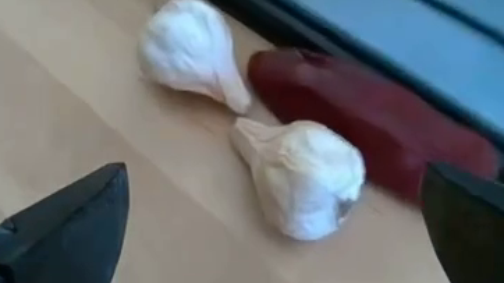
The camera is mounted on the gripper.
### Would a 17 centimetres advance of the TCP along its approach vector fall short of the dark red chili near (373,119)?
no

### Is the dark red chili near (373,119) further left than the gripper is?
no

